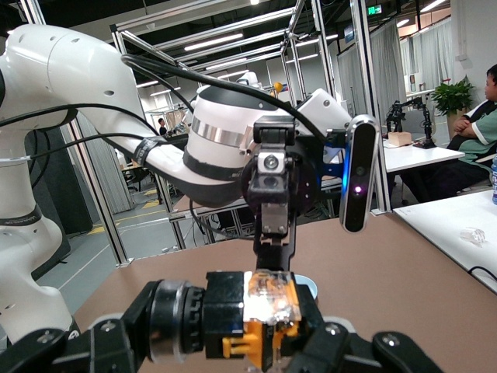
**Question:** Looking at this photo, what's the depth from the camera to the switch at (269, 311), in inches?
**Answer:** 4.7 inches

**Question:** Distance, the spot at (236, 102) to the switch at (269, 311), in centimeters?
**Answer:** 23.1 centimeters

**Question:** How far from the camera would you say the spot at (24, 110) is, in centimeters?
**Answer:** 46.2 centimeters

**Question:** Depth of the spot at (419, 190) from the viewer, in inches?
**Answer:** 83.7 inches

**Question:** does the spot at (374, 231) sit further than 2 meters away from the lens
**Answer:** nope

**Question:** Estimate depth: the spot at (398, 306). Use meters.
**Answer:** 0.709 meters

